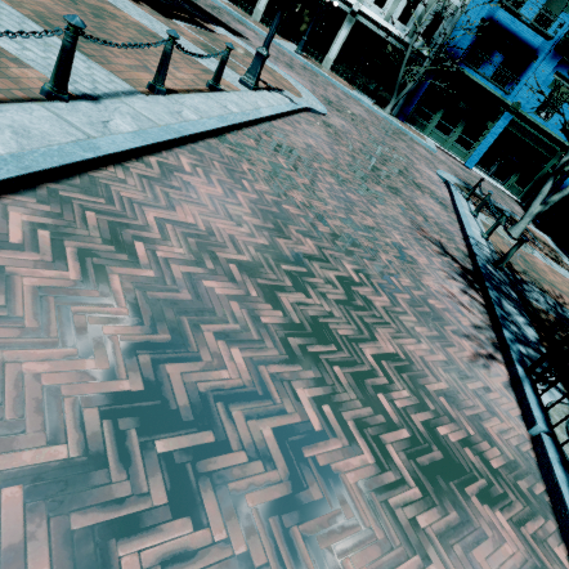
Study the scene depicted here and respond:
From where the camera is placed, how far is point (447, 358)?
476 cm

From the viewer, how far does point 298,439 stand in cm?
283

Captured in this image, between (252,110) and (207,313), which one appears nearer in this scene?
(207,313)

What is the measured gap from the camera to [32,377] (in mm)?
2322

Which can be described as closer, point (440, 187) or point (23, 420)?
point (23, 420)

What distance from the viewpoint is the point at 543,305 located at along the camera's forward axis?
8.29 meters

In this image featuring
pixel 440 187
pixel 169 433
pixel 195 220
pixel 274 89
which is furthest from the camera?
pixel 440 187

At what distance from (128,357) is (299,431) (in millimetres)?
1247

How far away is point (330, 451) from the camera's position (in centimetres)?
289

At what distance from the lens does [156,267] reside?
3492 mm

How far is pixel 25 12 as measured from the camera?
613 cm

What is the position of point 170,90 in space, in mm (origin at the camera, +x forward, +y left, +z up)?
(6736, 1797, 3103)

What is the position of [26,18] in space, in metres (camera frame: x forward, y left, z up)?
(5.89, 3.50, 3.63)

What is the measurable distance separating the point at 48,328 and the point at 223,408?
45.7 inches

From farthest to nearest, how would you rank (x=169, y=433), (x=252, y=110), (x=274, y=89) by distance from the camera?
(x=274, y=89) → (x=252, y=110) → (x=169, y=433)

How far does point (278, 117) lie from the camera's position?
31.3ft

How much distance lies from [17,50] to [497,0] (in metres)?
24.4

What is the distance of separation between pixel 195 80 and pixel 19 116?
4.66m

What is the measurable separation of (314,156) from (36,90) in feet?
17.3

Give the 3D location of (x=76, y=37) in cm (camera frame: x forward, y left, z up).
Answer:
(427, 206, 246)

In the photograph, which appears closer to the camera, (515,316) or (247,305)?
(247,305)

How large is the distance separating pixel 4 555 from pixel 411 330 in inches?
162

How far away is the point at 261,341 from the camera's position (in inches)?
135
